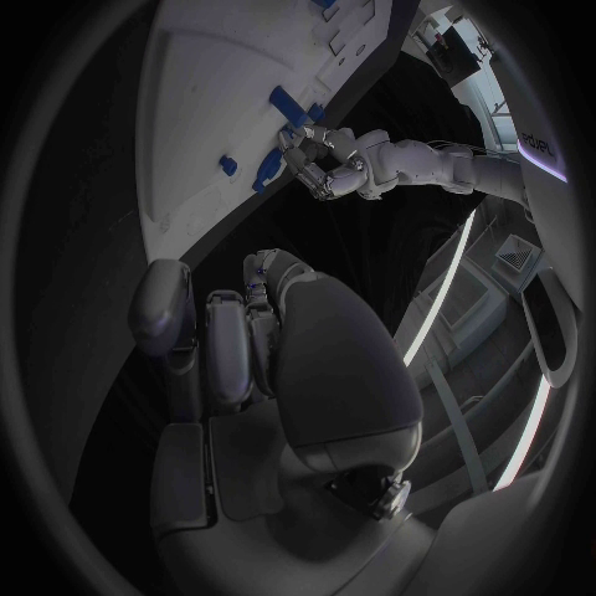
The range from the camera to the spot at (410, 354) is 1818 mm.
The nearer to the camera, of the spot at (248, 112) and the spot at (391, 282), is the spot at (248, 112).
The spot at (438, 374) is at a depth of 1567 mm.
